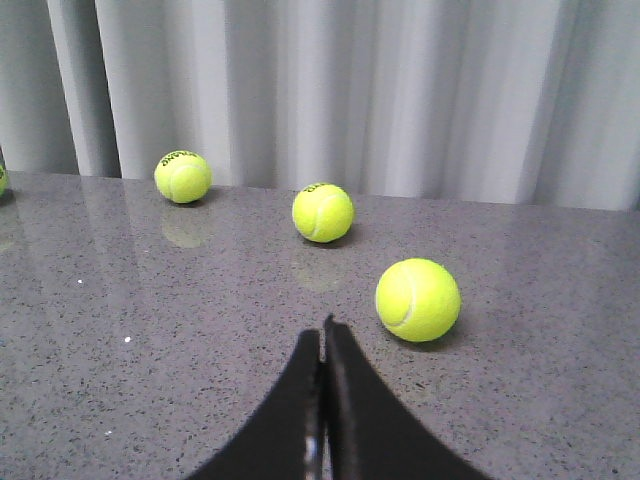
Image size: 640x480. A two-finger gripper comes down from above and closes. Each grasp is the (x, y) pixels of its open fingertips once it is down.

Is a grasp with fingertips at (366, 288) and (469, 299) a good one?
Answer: Yes

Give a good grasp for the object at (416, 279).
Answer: [[367, 301], [471, 308]]

